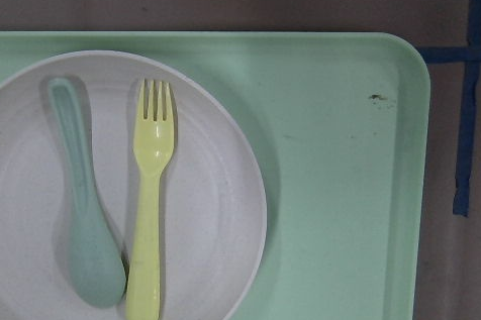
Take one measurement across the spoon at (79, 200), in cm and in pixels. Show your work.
True size ≈ 14.8 cm
Edges: (51, 79), (105, 307)
Apparent size = √((105 - 51)² + (307 - 79)²) = 234 px
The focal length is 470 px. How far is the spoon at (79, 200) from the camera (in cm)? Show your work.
Distance from the camera = focal length · true size / apparent size = 470 · 14.8 / 234 = 29.7 cm
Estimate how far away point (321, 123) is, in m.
0.296
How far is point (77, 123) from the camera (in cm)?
28.6
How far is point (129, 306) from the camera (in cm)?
30.5
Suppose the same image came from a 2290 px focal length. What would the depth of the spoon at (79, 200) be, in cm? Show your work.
Distance from the camera = focal length · true size / apparent size = 2290 · 14.8 / 234 = 144.8 cm
